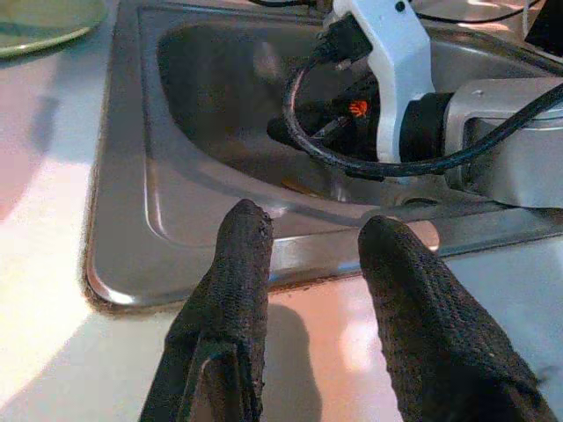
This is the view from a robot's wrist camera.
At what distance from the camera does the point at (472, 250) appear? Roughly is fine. 16 cm
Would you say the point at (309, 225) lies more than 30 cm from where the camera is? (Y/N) N
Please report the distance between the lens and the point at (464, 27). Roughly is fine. 51 cm
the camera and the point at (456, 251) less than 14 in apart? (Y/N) Y
